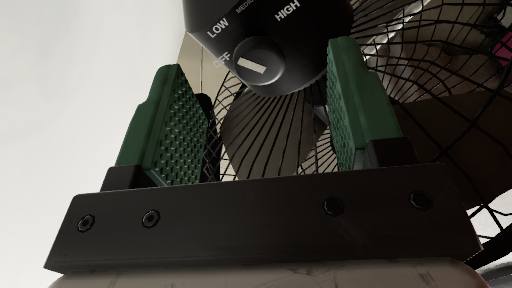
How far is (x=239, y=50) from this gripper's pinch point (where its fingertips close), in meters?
0.02

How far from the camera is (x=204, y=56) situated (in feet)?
3.73

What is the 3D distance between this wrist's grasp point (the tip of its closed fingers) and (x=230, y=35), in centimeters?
3.6

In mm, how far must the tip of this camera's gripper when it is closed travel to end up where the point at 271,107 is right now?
143

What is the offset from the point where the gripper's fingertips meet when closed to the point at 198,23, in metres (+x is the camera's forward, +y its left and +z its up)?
(0.018, 0.031, 0.036)

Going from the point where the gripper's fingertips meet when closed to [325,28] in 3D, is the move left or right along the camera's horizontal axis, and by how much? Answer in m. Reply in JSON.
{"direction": "right", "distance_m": 0.036}

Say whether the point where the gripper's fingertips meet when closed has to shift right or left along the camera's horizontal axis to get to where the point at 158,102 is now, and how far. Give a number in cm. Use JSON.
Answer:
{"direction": "left", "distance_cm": 3.7}

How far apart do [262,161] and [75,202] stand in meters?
0.20

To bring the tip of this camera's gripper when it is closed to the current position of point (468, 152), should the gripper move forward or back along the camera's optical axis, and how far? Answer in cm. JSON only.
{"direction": "forward", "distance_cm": 2.5}

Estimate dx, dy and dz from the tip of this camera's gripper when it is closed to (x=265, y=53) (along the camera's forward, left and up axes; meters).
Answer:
(0.001, -0.003, 0.015)

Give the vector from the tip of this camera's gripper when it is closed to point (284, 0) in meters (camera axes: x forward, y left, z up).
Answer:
(0.006, -0.012, 0.042)

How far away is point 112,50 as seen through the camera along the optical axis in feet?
1.27

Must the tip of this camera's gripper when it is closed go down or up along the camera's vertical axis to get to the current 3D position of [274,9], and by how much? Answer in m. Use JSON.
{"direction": "up", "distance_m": 0.038}

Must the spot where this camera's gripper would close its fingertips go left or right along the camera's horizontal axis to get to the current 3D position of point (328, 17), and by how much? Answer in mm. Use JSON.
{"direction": "right", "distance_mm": 37}

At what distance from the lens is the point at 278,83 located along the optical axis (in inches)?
6.65

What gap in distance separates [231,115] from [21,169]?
0.620 feet

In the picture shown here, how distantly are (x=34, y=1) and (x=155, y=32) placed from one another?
0.39 meters

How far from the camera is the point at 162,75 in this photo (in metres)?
0.11

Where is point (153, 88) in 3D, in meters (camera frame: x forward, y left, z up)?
(0.111, 0.040, 0.022)

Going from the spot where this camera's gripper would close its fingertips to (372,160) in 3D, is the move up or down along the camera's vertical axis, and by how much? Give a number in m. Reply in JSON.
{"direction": "down", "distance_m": 0.031}
